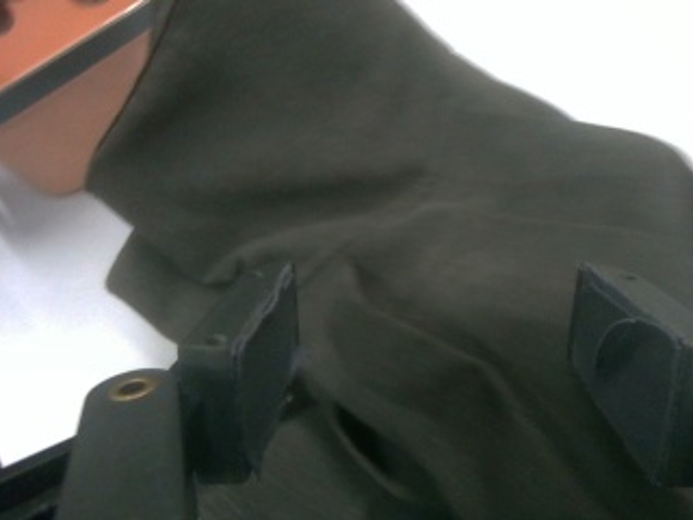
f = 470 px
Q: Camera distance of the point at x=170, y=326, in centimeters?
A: 23.9
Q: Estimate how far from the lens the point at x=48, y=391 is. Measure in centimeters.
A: 29.6
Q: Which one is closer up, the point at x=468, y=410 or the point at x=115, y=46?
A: point at x=468, y=410
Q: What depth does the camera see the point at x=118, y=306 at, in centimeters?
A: 31.5
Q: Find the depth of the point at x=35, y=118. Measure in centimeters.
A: 32.0
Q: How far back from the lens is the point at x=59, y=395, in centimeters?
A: 29.3
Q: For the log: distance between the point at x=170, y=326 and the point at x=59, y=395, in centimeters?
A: 11.0
